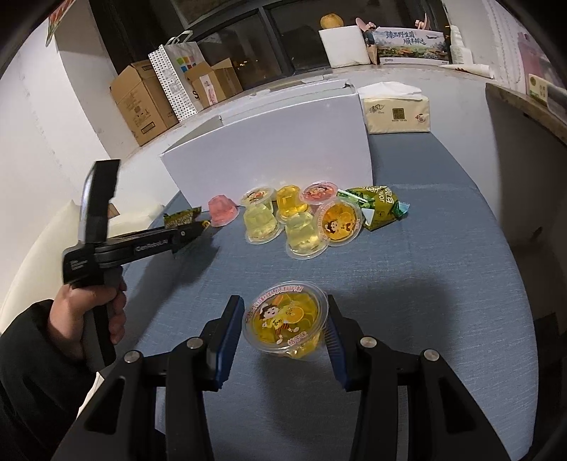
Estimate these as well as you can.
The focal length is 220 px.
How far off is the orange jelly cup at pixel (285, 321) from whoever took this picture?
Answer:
10.9 centimeters.
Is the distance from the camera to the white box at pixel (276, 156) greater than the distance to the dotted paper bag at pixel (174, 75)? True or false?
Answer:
False.
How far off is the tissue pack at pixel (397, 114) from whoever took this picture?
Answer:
31.0 centimeters.
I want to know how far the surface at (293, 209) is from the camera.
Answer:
24.8 centimeters.
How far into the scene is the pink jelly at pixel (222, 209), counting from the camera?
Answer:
29.4 centimeters.
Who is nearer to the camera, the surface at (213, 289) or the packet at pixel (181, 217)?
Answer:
The surface at (213, 289).
